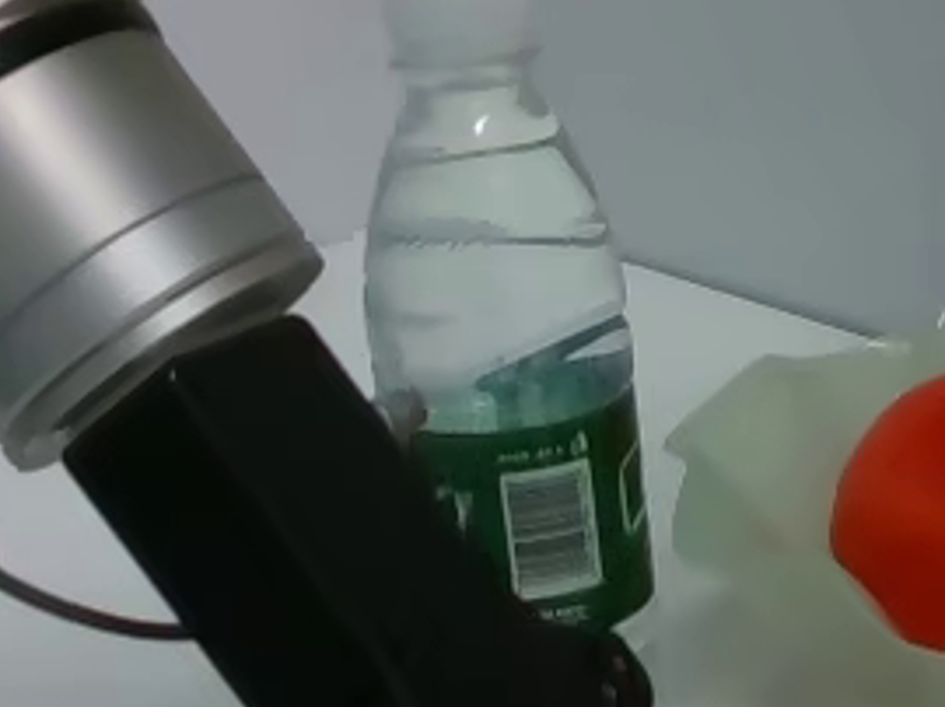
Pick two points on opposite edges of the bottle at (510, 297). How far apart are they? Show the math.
True span: about 5.9 cm
Edge pixels: (364, 311), (626, 287)
Span in pixels = sqrt((626 - 364)^2 + (311 - 287)^2) = 263 px
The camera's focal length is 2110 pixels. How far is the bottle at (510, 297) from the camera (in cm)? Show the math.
Distance from the camera = focal length * true span / span in pixels = 2110 * 5.9 / 263 = 47.3 cm
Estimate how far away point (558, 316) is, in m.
0.470
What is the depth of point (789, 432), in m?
0.559
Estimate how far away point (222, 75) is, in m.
0.949
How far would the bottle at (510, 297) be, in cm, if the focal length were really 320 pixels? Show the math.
Distance from the camera = focal length * true span / span in pixels = 320 * 5.9 / 263 = 7.2 cm
